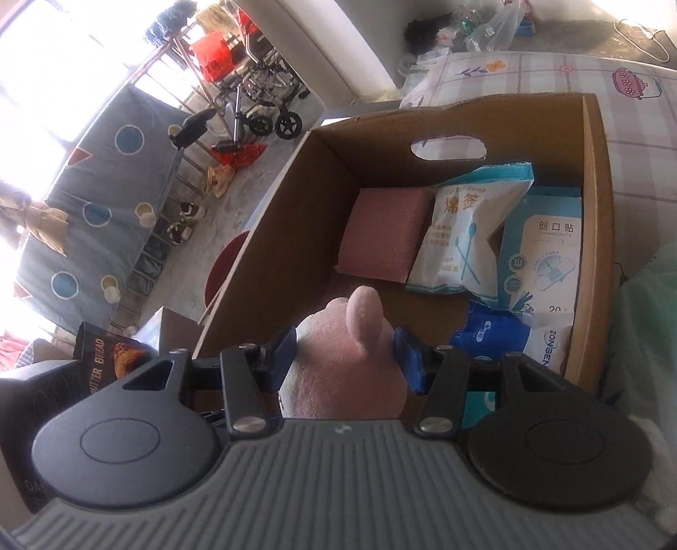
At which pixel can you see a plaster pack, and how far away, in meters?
(546, 254), 0.224 meters

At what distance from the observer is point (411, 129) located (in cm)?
30.0

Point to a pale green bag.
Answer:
(652,317)

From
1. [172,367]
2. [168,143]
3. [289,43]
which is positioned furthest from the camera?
[168,143]

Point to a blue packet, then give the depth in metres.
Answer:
(487, 334), 0.207 metres

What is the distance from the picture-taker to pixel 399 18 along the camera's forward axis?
1.346 m

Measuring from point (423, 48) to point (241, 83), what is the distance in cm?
101.3

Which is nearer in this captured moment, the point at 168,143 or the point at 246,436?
the point at 246,436

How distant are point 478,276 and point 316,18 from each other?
1510mm

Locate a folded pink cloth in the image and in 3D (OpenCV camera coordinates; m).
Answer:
[381, 237], at (0.039, -0.022, 0.331)

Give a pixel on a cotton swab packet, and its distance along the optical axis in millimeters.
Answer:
(466, 237), 259 millimeters

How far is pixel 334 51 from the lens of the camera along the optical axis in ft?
4.494

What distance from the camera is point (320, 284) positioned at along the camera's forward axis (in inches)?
14.31

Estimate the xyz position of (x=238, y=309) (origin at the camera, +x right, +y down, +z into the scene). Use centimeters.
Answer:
(-10.2, 4.9, 29.4)

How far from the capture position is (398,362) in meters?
0.115

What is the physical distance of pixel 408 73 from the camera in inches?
54.81

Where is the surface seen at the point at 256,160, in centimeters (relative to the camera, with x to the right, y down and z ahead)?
(-58.0, -65.1, 198.2)

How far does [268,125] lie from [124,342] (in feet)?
5.731

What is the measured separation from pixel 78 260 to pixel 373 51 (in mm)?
2239

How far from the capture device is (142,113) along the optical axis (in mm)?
1760

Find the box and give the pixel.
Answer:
(271,237)

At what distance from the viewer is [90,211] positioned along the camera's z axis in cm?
164.3

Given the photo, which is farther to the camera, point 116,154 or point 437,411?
point 116,154
